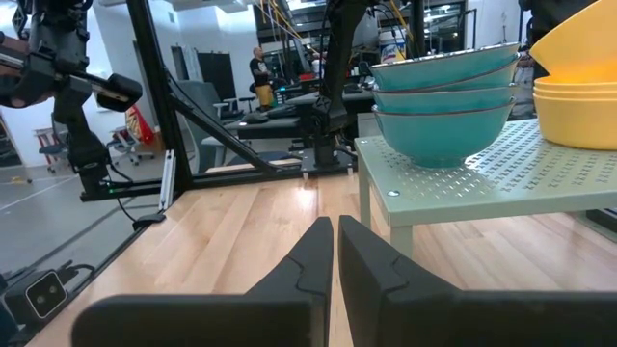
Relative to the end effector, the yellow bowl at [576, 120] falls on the right.
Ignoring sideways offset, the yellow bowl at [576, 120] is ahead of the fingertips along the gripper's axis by 6.8 inches.
